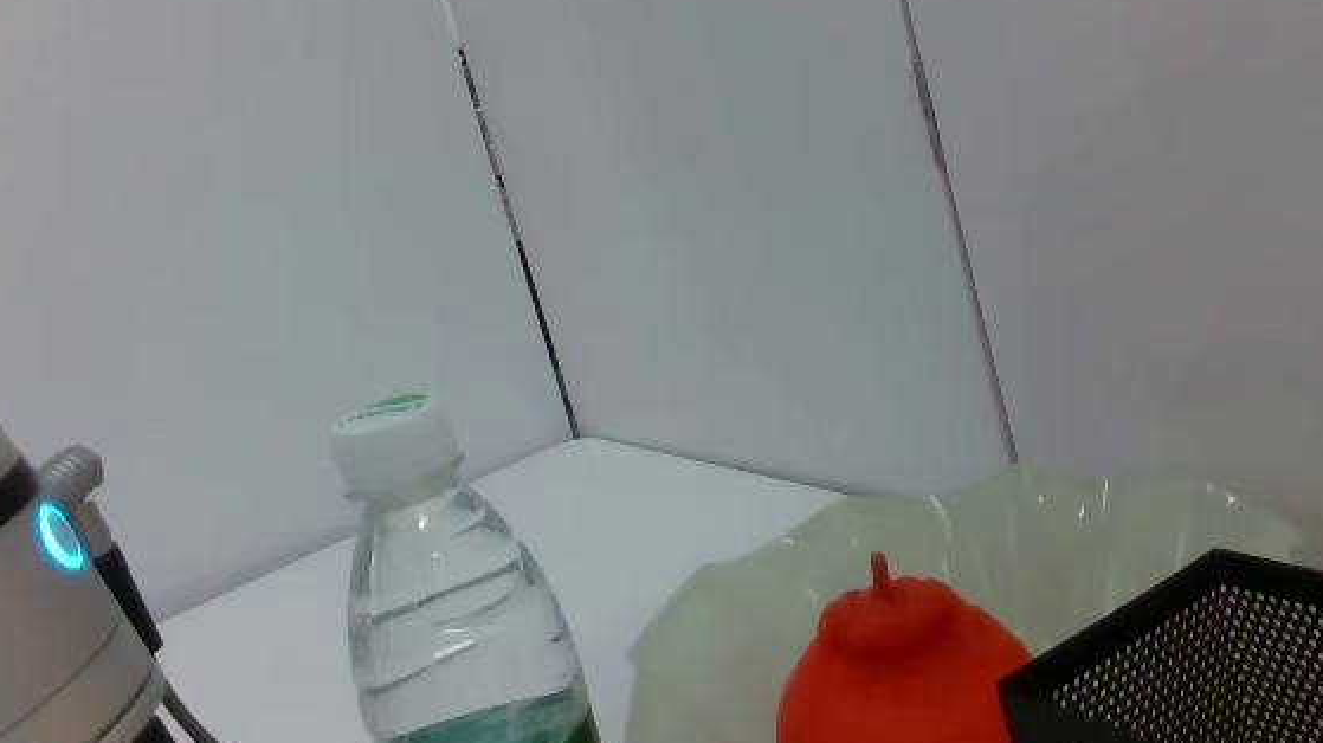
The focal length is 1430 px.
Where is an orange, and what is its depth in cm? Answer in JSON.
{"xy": [895, 694], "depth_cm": 41.8}
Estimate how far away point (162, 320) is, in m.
0.840
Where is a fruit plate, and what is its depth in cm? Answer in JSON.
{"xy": [727, 635], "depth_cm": 50.6}
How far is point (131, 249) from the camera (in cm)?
83.0
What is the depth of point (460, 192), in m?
0.925
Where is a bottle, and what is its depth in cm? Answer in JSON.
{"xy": [469, 661], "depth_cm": 37.8}
